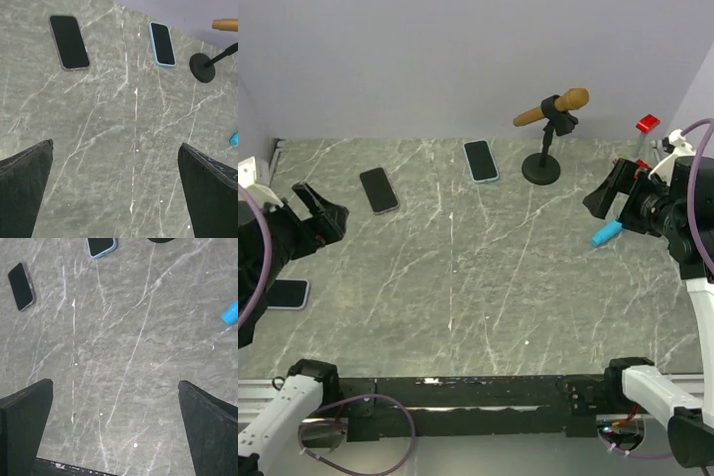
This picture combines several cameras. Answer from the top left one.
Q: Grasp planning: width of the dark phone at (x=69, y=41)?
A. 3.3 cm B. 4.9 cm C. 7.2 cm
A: C
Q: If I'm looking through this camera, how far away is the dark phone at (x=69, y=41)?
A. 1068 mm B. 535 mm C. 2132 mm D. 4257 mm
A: B
